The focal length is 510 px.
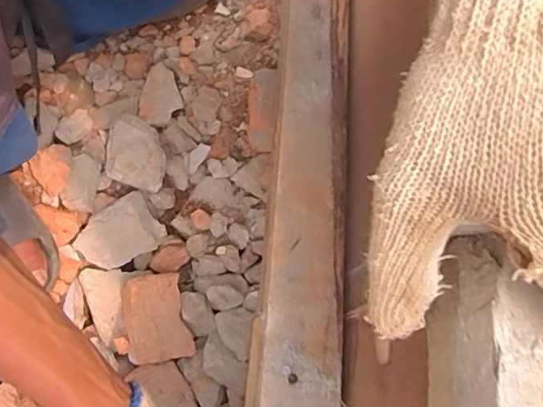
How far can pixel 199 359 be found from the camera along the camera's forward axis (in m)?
0.518

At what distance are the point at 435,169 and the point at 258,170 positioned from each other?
401 mm

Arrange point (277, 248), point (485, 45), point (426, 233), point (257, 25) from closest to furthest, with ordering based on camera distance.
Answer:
point (485, 45), point (426, 233), point (277, 248), point (257, 25)

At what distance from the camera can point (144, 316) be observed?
0.483 m

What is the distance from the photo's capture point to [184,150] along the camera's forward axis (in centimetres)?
56.6

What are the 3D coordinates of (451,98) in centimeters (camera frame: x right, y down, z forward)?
(5.4, -3.3, 16.9)

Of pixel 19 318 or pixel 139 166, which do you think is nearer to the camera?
pixel 19 318

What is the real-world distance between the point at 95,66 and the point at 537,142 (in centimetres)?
54.1

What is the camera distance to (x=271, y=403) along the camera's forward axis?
36.3 centimetres

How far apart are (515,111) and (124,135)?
447 mm

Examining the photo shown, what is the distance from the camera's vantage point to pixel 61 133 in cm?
54.6

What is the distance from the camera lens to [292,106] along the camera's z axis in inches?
17.77

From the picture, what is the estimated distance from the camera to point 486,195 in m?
0.168

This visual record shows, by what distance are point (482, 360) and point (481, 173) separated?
0.065 m

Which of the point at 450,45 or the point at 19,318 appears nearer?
the point at 450,45

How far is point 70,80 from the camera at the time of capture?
58.0cm

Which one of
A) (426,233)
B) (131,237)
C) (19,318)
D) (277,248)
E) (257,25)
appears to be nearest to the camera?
(426,233)

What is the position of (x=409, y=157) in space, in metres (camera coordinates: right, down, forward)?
(0.044, -0.015, 0.177)

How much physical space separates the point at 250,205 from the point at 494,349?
406 mm

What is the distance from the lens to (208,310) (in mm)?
524

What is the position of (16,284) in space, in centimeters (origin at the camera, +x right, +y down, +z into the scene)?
(-16.4, 5.2, 30.8)

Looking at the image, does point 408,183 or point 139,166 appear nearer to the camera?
point 408,183

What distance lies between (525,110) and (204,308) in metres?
0.411
